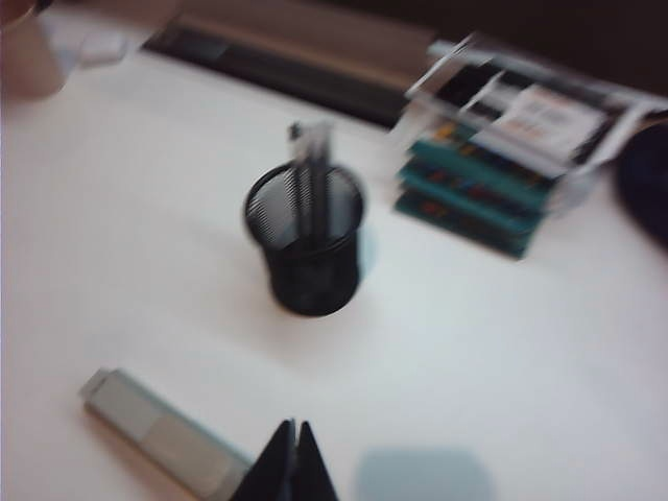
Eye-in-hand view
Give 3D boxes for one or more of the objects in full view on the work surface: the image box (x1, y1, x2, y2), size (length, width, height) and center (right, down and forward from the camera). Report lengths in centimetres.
black mesh pen holder: [245, 163, 363, 316]; [8.4, 8.3, 9.9]; [-1.9, -0.4, 38.8] cm

